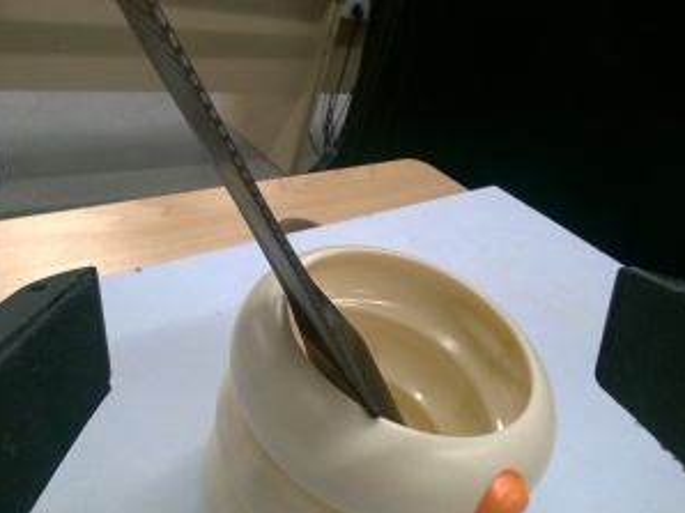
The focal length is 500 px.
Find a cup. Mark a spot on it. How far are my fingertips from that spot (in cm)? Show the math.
Where the fingertips would meet: at (341, 309), depth: about 11.4 cm
Cup: at (334, 479), depth: about 12.4 cm
Ahead = object depth - fingertip depth = 12.4 - 11.4 = 1.0 cm
Right of the fingertips: about -0.1 cm
Down from the fingertips: about 4.3 cm
Distance = sqrt(ahead^2 + right^2 + down^2) = sqrt(1.0^2 + (-0.1)^2 + 4.3^2) = 4.4 cm
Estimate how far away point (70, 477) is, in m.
0.192
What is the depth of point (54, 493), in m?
0.186
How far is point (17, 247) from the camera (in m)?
0.313
